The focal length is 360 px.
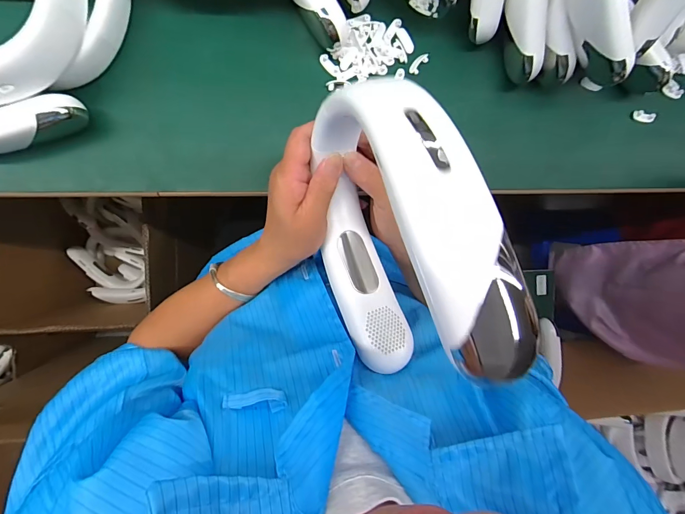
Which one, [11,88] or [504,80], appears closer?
[11,88]

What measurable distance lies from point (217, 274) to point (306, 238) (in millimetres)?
111

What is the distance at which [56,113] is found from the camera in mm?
353

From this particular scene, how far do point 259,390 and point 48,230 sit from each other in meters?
0.945

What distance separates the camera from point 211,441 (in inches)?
8.50

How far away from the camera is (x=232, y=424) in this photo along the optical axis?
235mm

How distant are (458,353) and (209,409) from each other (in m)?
0.165

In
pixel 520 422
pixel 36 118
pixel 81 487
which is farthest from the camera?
pixel 36 118

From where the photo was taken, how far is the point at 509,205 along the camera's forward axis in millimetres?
1221

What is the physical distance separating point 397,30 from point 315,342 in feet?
1.186

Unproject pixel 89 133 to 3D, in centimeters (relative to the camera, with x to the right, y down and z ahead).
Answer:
(-27.4, -13.3, 39.1)

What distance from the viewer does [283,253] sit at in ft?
1.067

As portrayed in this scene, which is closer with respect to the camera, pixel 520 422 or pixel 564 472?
pixel 564 472

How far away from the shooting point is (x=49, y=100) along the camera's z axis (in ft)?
1.134

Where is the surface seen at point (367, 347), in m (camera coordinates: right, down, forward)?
(0.021, 0.076, 0.304)

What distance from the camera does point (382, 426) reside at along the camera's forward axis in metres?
0.240

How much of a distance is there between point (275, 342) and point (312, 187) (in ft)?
0.453

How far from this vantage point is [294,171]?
0.297 metres

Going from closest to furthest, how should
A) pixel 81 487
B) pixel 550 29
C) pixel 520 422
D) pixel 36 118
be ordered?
pixel 81 487 < pixel 520 422 < pixel 36 118 < pixel 550 29

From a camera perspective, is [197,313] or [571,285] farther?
[571,285]

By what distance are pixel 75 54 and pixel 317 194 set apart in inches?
10.86

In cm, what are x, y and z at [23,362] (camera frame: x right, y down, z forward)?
(-73.8, 24.4, 83.5)

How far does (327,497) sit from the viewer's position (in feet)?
0.642
